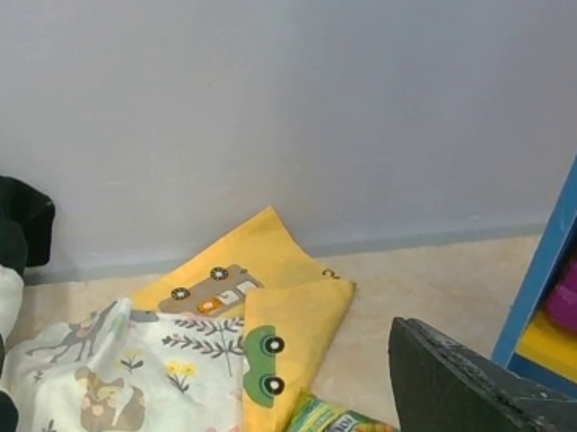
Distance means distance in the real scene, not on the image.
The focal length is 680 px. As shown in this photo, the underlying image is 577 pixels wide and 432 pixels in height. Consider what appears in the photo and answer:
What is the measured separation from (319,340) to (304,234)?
165 mm

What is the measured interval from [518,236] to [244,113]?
356 mm

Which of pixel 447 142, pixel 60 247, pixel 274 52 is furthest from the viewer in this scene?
pixel 447 142

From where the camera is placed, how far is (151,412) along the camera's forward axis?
524 mm

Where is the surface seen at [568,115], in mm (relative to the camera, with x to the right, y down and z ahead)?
(288, -104, 760)

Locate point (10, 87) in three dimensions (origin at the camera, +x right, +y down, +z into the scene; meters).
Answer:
(-0.245, -0.114, 0.575)

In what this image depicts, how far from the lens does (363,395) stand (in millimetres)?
596

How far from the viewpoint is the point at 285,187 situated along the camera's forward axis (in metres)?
0.721

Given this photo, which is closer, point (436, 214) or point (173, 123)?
point (173, 123)

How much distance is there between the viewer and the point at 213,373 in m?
0.578

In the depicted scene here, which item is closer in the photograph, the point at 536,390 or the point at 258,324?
the point at 536,390

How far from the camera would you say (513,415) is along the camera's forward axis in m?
0.096

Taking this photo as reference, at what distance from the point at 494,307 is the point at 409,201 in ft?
0.486

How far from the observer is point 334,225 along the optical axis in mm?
770

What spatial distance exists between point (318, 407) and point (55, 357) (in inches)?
8.95

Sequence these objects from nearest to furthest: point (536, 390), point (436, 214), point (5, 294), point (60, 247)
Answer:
point (536, 390) → point (5, 294) → point (60, 247) → point (436, 214)

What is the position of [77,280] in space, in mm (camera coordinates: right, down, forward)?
(-224, 68, 697)

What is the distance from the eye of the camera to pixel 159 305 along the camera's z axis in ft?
2.142

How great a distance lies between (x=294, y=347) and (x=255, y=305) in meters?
0.067

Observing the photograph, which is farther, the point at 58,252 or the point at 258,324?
the point at 58,252

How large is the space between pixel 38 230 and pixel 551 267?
1.493ft

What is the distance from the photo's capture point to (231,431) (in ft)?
1.748

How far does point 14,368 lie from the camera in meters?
0.540
